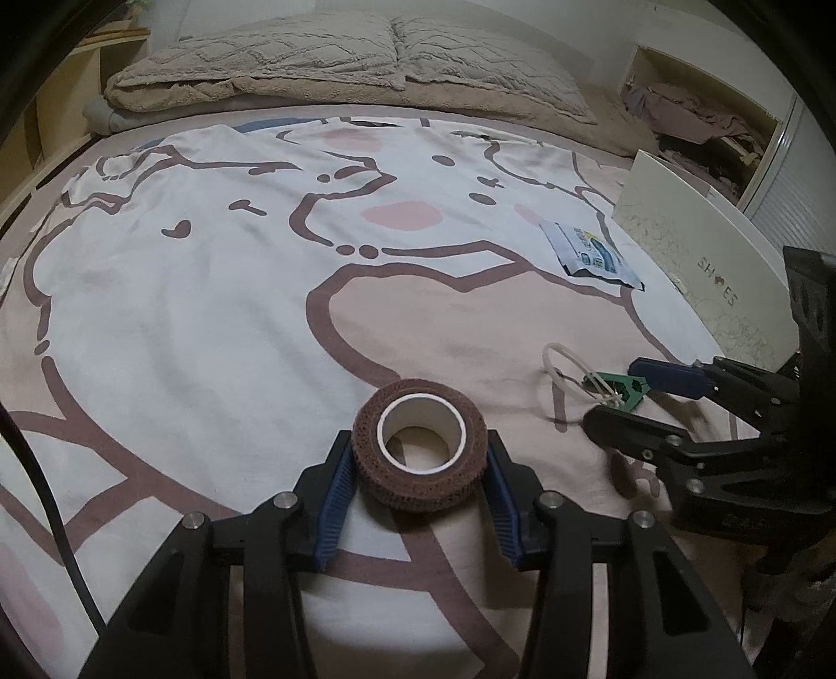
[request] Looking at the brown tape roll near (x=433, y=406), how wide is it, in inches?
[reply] Around 1.7 in.
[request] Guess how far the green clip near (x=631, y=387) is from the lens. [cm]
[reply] Around 14.9 cm.
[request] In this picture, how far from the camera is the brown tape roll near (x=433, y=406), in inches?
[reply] Around 4.4 in.
